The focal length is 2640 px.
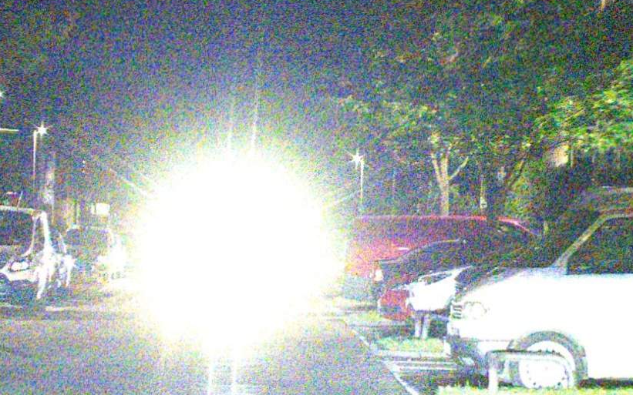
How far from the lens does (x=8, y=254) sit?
4676 centimetres

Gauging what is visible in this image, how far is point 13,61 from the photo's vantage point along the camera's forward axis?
136ft

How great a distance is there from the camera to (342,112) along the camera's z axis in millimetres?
55201

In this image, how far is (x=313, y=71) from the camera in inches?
2662

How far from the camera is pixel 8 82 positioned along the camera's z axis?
134 ft

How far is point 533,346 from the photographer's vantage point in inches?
955

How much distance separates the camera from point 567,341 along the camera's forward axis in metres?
24.1
